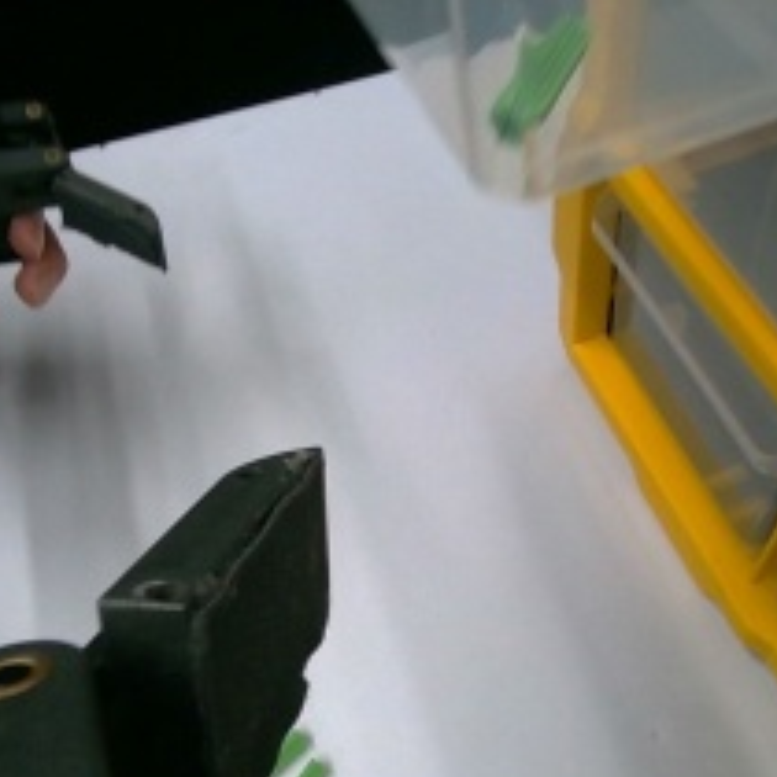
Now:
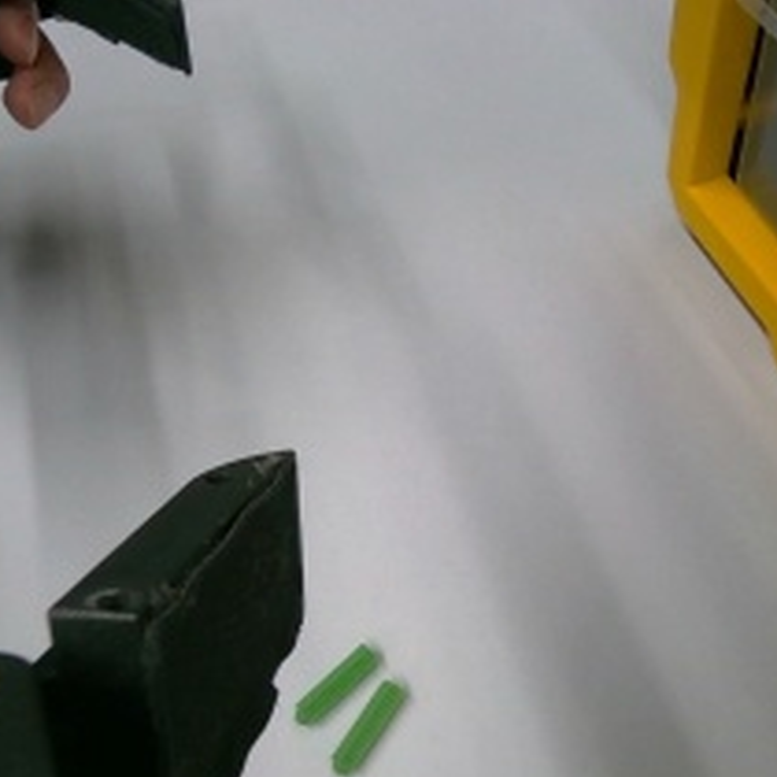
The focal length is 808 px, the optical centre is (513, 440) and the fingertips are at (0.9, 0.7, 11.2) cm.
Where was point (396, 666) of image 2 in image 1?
[321, 747]
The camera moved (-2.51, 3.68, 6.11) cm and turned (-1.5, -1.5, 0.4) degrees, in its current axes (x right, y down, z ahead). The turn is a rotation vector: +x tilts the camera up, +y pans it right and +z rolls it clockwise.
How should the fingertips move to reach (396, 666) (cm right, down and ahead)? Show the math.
In image 1: (321, 747)
Lens distortion: small
With the camera's turn undone = (321, 747) rotated by (1.5, 1.5, -0.4) degrees = (347, 723)
Shift in y = 723 - 666 = 57 px
Pixels from centre = 723 - 440 = 283 px
Depth = (focal length * move down - pixels from centre * move ahead) / shift = (808 * 3.68 - 283 * 6.11) / 57 = (2973.44 - 1729.13) / 57 = 1244.31 / 57 = 21.8 cm
Right of the camera = (x - centre x) * depth / focal length = (396 - 513) * 21.8 / 808 = -3.2 cm
Down from the camera = (y - centre y) * depth / focal length = (666 - 440) * 21.8 / 808 = 6.1 cm
From the fingertips = (right, down, depth) - fingertips = (-3.2, 6.1, 21.8) - (0.9, 0.7, 11.2) = (-4.1, 5.4, 10.6) cm
Between the fingers? no
